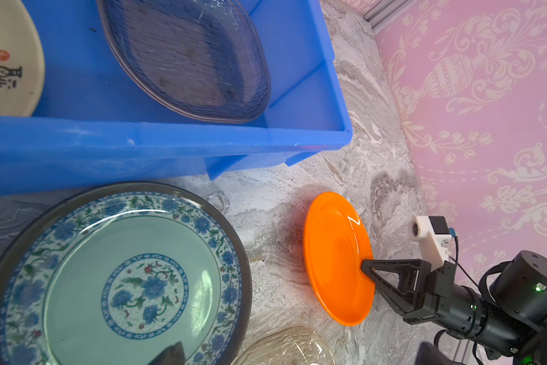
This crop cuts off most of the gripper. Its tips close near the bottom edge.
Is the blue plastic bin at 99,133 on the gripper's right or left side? left
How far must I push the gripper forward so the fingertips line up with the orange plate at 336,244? 22.1 centimetres
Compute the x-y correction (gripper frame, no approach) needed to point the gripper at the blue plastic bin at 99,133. left 7.7 centimetres and up 6.9 centimetres
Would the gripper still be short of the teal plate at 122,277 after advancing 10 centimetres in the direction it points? no
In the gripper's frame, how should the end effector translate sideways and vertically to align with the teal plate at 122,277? left 12.0 centimetres and down 2.7 centimetres
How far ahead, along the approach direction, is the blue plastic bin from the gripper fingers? 3.8 centimetres
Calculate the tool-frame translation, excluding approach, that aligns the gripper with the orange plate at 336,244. right 4.9 centimetres and down 10.1 centimetres
